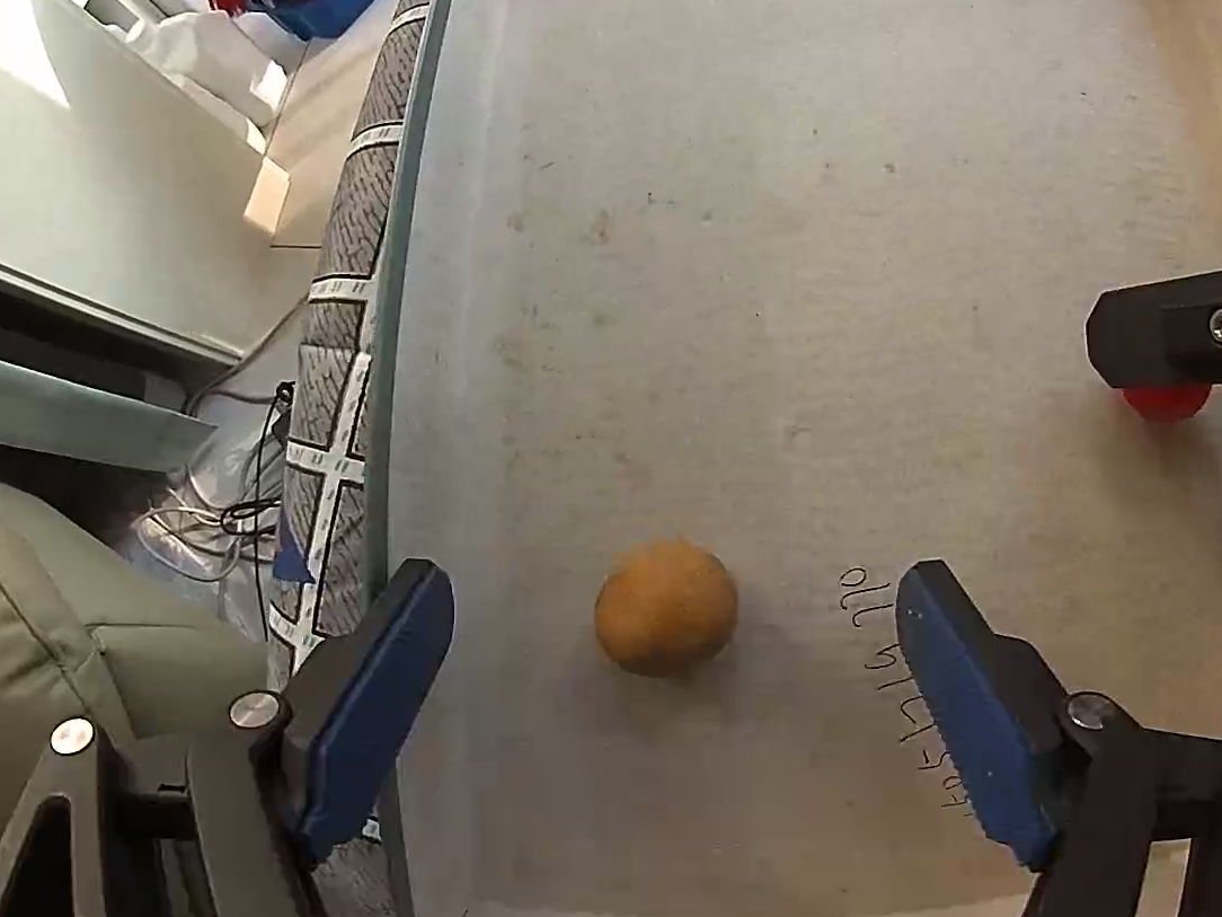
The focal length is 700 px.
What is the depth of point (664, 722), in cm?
12.9
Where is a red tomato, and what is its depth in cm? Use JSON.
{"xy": [1163, 404], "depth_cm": 11.9}
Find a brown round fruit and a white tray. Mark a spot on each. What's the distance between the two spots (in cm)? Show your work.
Brown round fruit: pixel (663, 618), depth ≈ 11.3 cm
White tray: pixel (800, 114), depth ≈ 15.2 cm
Offset across the image ≈ 10.7 cm
Depth offset = 15.2 - 11.3 = 3.9 cm
Total distance = √(offset across the image² + depth offset²) = √(10.7² + 3.9²) = 11.4 cm
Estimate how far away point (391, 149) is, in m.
0.17
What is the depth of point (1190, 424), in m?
0.13
